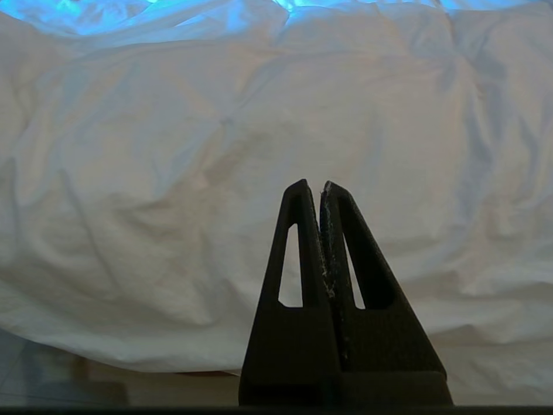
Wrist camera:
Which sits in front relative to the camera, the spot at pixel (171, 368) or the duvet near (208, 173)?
The duvet near (208, 173).
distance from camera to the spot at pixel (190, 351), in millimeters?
488 millimeters.
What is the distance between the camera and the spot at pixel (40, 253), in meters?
0.443 meters.
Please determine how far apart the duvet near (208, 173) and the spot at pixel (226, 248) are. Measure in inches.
3.4 inches.
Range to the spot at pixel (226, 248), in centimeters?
42.9 centimeters.
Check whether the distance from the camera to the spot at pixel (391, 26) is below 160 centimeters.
Yes.
